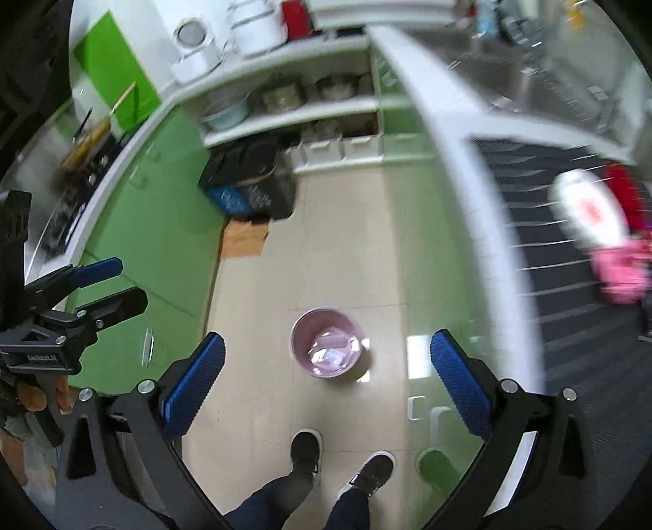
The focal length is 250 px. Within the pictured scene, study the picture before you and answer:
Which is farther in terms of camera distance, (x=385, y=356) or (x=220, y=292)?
(x=220, y=292)

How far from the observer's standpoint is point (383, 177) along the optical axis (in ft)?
4.280

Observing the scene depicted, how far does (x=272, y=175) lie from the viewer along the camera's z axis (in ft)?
3.474

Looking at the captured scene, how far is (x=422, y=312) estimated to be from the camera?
535 millimetres

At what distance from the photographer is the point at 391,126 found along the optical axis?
2.260 ft

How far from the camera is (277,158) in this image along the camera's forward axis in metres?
1.074

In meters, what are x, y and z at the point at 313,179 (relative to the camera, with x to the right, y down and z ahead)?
(-0.073, -0.492, 1.418)

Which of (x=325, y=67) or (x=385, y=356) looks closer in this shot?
(x=385, y=356)

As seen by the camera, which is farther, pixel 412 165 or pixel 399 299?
pixel 399 299

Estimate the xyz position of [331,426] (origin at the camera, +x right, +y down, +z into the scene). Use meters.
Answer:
(0.021, 0.619, 0.811)

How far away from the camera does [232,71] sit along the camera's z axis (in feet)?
2.555

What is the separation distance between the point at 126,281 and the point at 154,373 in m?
0.367

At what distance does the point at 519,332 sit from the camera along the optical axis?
0.131 m

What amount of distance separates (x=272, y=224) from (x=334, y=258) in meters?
0.422

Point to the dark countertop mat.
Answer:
(571, 285)

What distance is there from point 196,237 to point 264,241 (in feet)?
1.171

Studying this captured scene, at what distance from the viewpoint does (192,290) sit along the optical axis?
3.433 ft

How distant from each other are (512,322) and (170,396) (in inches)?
7.67
